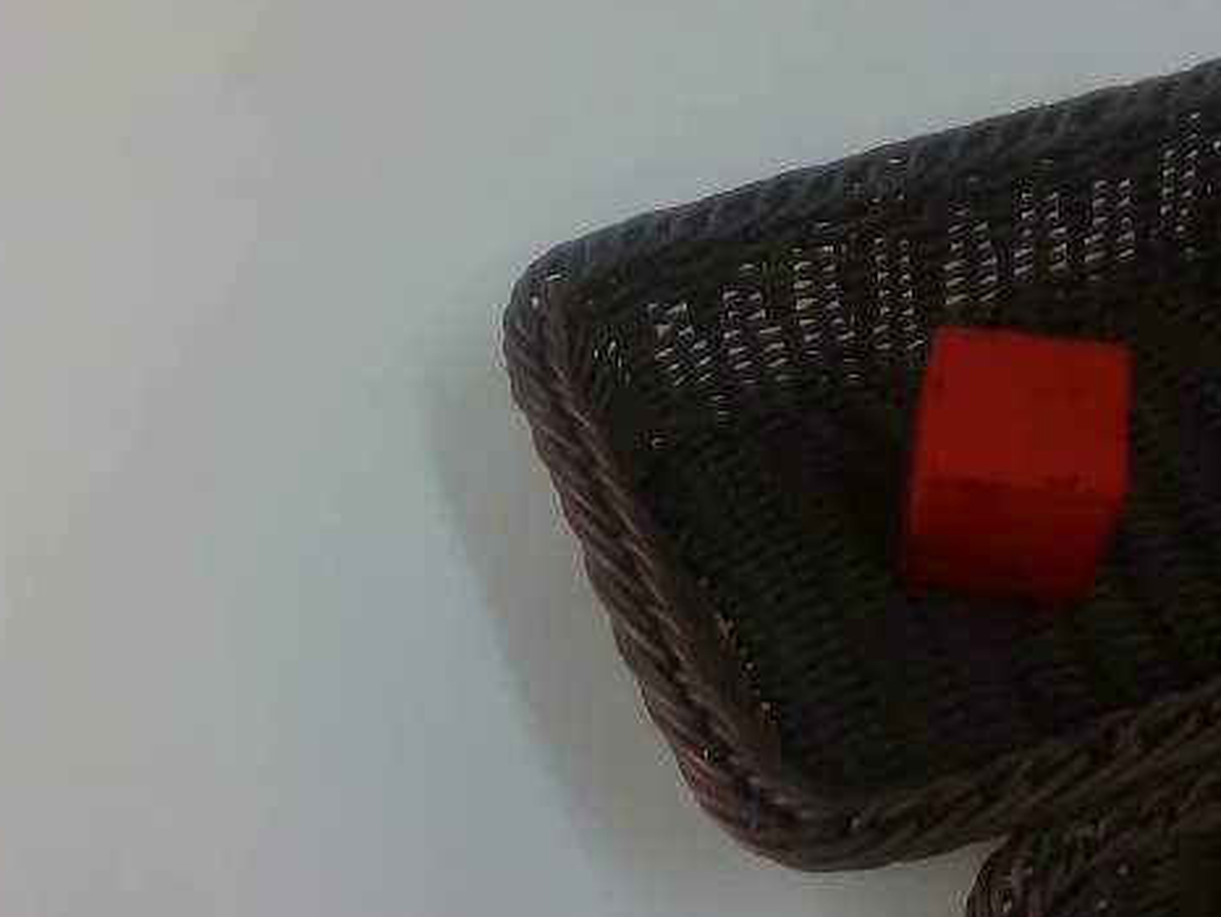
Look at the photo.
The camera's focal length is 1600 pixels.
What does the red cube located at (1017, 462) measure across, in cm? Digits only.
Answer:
5.1
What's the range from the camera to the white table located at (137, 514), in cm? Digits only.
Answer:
46.5
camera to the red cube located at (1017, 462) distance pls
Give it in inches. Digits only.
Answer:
15.6
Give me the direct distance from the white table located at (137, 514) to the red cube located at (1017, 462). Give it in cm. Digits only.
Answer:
24.8
